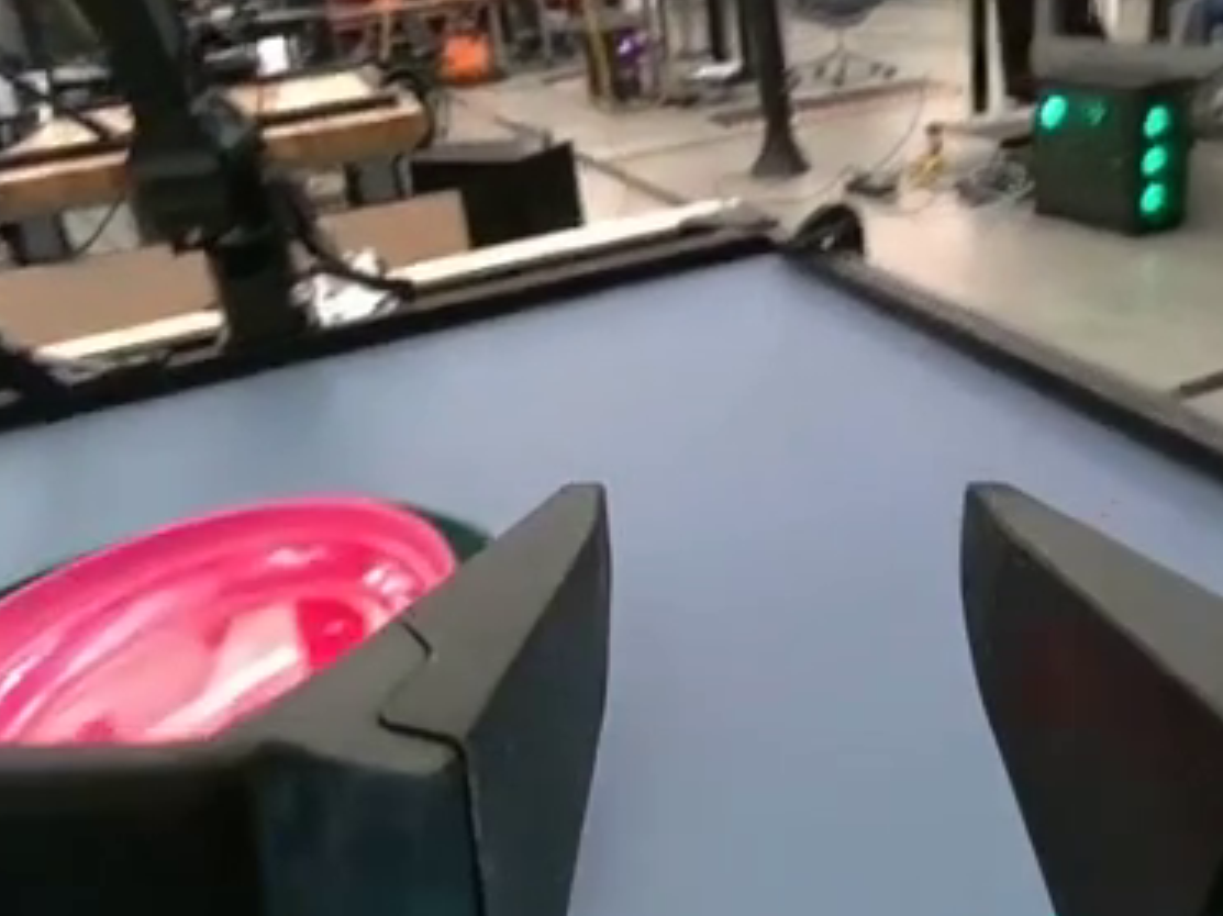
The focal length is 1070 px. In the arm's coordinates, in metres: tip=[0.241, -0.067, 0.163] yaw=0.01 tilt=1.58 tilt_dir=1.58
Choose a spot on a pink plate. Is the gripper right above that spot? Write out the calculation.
Pink plate: at (169, 634)
Going straight down, the gripper lands: below the picture
Error right in the picture ≈ -0.216 m
Error up in the picture ≈ 0.235 m
Picture right, in the arm's axes = (cos(yaw), sin(yaw)) = (cos(0.01), sin(0.01)) = (1.000, 0.010)
Picture up, in the arm's axes = (-sin(yaw), cos(yaw)) = (-0.010, 1.000)
Move = error right × picture right + error up × picture up = -0.216 × (1.000, 0.010) + 0.235 × (-0.010, 1.000) = (-0.218, 0.233) m
Goal = tip + move = (0.241, -0.067) + (-0.218, 0.233) = (0.023, 0.166) m
Length of the move = √((-0.218)² + 0.233²) = 0.319 m
Lined up (within 0.02 m)? 0.319 ≥ 0.02, so no
